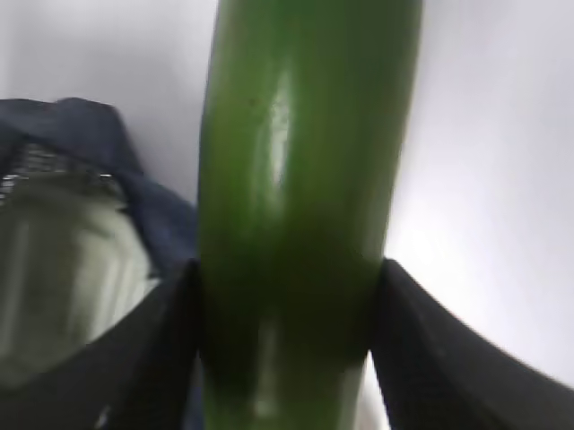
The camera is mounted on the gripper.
gripper-frame offset to the cucumber at x=300, y=205:
0cm to the right, then 3cm up, then 1cm back
